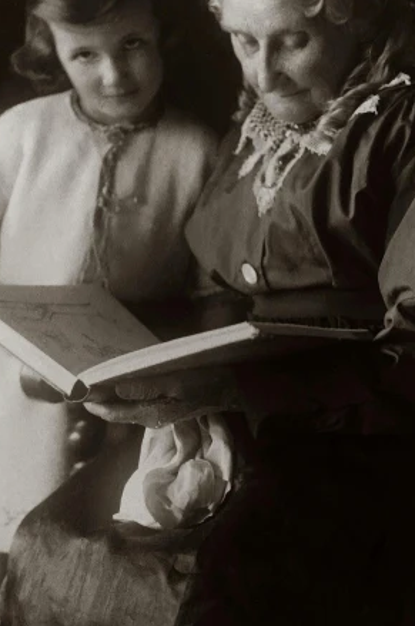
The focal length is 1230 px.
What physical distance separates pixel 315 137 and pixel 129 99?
0.29 m

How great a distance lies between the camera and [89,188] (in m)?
1.76

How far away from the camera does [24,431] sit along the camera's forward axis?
1.75 metres

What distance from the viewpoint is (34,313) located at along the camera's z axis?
1.64 metres

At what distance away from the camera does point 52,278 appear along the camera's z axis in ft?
5.71

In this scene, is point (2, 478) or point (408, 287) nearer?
point (408, 287)

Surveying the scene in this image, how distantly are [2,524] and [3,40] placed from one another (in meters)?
0.69

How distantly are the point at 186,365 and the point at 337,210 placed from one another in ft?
0.98

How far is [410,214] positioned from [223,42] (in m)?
0.39

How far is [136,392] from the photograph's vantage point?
1.53m

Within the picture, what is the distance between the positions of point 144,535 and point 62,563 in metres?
0.13

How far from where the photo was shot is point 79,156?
69.3 inches

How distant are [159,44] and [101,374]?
52 cm

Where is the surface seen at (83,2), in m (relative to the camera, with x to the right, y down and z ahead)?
(-0.17, -0.44, 1.72)

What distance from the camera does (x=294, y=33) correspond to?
1606 mm

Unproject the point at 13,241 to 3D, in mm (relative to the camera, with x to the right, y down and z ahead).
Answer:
(-277, -102, 1753)

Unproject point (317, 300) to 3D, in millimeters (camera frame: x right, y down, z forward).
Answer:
(141, -17, 1576)

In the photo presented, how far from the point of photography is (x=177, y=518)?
62.7 inches

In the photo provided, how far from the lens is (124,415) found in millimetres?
1567

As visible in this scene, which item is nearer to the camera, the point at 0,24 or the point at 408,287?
the point at 408,287
